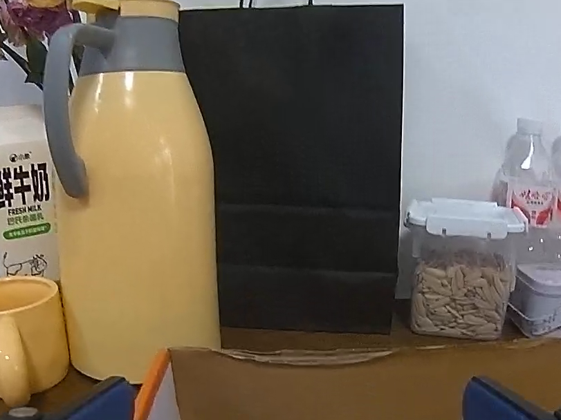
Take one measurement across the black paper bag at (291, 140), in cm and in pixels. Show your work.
Actual size ≈ 32.6 cm
Opposite edges: (291, 7), (291, 328)
Apparent size = 328 - 7 = 321 px
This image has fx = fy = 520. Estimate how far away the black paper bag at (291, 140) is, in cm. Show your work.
Distance from the camera = focal length · actual size / apparent size = 520 · 32.6 / 321 = 52.8 cm
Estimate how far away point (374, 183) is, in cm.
49.3
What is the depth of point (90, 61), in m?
0.366
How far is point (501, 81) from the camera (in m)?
0.566
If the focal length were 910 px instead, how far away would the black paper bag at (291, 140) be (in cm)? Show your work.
Distance from the camera = focal length · actual size / apparent size = 910 · 32.6 / 321 = 92.4 cm
